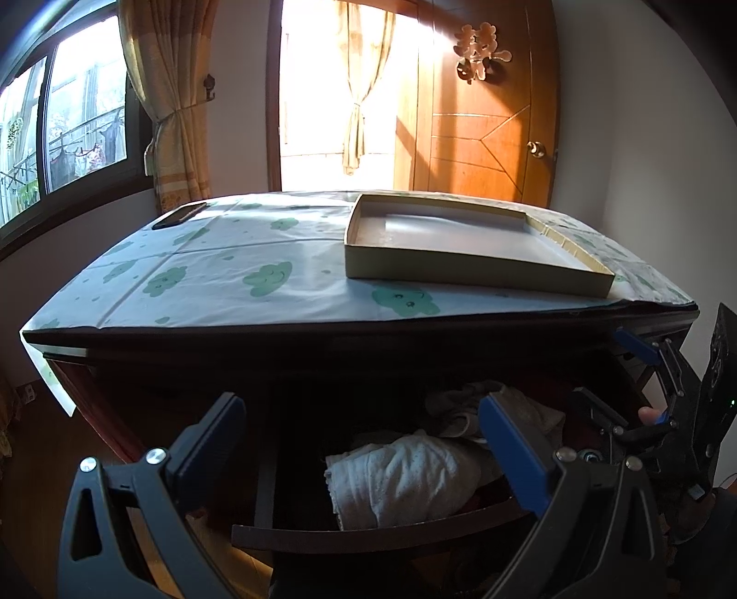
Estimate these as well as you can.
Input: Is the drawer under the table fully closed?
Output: No, the drawer is pulled open.
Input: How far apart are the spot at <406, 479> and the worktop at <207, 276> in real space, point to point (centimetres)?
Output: 24.6 cm
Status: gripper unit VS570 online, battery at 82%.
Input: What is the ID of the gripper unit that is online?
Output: VS570
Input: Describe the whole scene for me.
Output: A table with a patterned cover stands in a room, with a shallow open box and a dark flat object on top. Below the tabletop, an open drawer holds some pale fabric, and gripper parts reach in from the edges of the view. Behind the table are a window, curtains and a wooden door, with bright light coming in.
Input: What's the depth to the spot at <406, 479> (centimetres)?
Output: 15.0 cm
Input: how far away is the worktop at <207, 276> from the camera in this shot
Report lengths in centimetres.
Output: 24.8 cm
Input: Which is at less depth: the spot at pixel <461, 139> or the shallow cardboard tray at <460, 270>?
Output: the shallow cardboard tray at <460, 270>
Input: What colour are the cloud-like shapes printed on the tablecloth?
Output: Green
